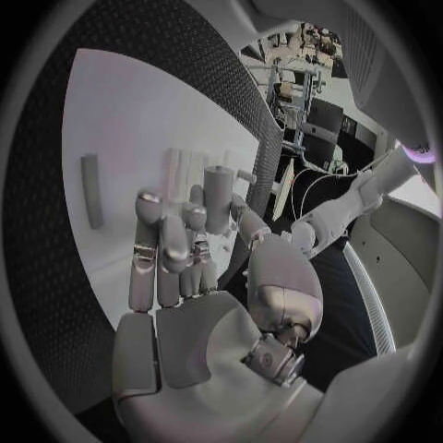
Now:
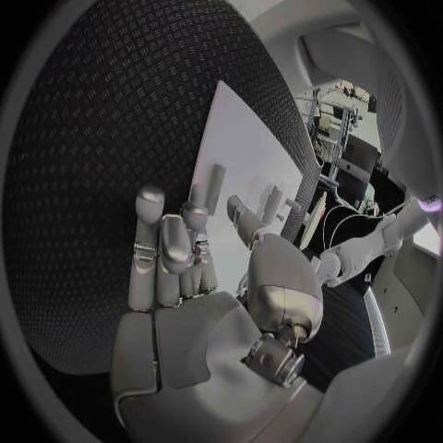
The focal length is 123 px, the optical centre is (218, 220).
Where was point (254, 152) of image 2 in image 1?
[161, 119]
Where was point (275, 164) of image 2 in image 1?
[208, 129]
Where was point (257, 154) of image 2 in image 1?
[169, 120]
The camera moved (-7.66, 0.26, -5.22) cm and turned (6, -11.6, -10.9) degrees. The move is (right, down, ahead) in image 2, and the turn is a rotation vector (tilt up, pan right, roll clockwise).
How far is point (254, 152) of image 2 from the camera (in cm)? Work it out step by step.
Match in image 1: (161, 119)
Lens distortion: too large to triangulate
Estimated depth ≈ 17.5 cm
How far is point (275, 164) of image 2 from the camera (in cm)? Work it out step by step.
Match in image 1: (208, 129)
Lens distortion: too large to triangulate
Estimated depth ≈ 22.2 cm
